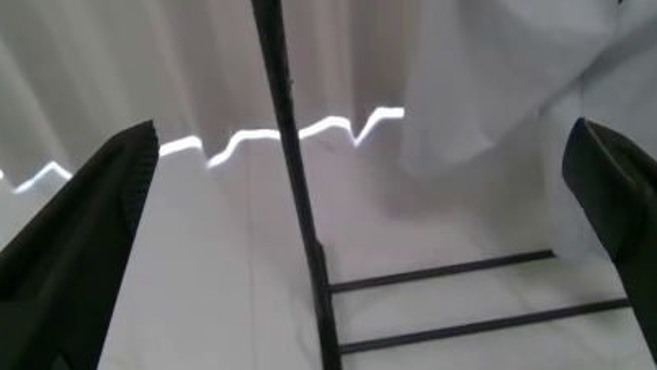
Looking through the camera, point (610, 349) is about 1.06 meters away.
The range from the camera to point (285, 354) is 1.09 meters.
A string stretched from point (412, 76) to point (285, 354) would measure 0.61 meters.
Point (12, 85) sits 1.30 meters from the camera.
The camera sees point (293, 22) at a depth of 1.30 meters.
